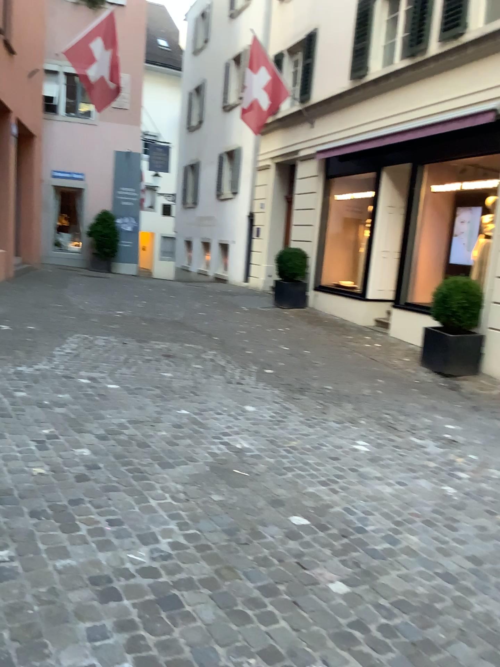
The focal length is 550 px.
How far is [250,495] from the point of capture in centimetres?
306

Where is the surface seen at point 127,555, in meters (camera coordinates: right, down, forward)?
(-0.49, 0.93, 2.25)

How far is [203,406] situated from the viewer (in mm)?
4617

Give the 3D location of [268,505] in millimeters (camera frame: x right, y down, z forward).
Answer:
(103, 963, 2971)

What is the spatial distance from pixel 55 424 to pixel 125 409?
0.69 m

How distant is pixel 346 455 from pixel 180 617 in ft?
7.49

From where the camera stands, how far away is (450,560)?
8.98 feet

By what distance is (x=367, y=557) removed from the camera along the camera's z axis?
103 inches

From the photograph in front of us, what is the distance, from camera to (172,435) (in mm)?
3795

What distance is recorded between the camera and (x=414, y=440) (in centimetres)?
470

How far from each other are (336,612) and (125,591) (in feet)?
2.66

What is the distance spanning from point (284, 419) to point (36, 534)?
2.62 m

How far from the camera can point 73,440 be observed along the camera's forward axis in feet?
11.1

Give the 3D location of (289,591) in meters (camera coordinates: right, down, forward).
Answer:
(0.16, 1.06, 2.22)

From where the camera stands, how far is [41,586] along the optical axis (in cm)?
196

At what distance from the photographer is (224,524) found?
2.67m

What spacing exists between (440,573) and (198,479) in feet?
4.38
